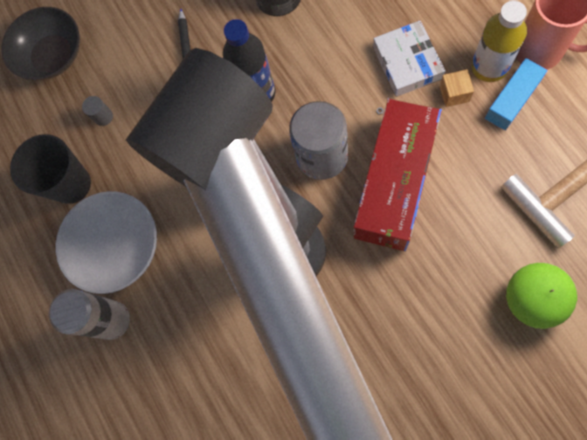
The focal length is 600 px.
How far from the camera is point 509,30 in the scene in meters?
0.755

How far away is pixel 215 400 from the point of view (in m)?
0.793

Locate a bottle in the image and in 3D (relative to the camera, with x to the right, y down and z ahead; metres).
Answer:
[500, 43], at (0.267, -0.229, 0.771)

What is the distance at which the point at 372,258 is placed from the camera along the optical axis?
81.9cm

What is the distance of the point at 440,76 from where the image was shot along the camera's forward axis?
861 millimetres

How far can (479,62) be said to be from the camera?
2.737ft

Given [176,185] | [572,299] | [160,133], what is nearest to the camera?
[160,133]

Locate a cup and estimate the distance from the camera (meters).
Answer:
(48, 169), 0.875 meters

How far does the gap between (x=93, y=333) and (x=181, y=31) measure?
476 millimetres

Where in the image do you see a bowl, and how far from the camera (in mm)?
(106, 242), 860 mm

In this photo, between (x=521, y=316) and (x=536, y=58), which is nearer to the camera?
(x=521, y=316)

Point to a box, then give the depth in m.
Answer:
(397, 175), 0.773 m

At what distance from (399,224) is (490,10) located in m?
0.382

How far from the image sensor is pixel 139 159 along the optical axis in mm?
891

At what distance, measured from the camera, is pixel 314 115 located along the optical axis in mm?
761

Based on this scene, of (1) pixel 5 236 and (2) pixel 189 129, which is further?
(1) pixel 5 236

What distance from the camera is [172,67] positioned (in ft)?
3.032

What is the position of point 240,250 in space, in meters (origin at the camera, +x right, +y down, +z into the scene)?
(-0.037, 0.022, 0.415)

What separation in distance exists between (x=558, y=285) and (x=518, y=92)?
0.274m

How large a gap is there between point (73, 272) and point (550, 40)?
719mm

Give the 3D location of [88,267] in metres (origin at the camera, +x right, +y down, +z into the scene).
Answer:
(-0.293, 0.068, 0.849)
